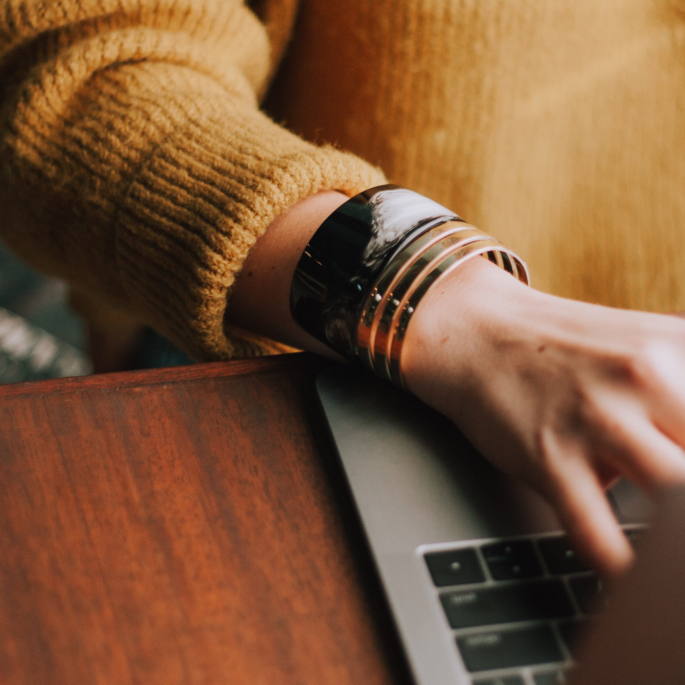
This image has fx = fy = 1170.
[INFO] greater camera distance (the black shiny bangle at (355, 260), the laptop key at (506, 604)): the black shiny bangle
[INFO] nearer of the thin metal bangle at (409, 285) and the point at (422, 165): the thin metal bangle at (409, 285)
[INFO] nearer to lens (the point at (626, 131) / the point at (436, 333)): the point at (436, 333)
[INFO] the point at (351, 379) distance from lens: 0.413 metres
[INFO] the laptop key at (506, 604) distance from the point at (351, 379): 0.108 metres
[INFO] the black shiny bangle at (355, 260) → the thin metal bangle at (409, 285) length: 0.022 metres
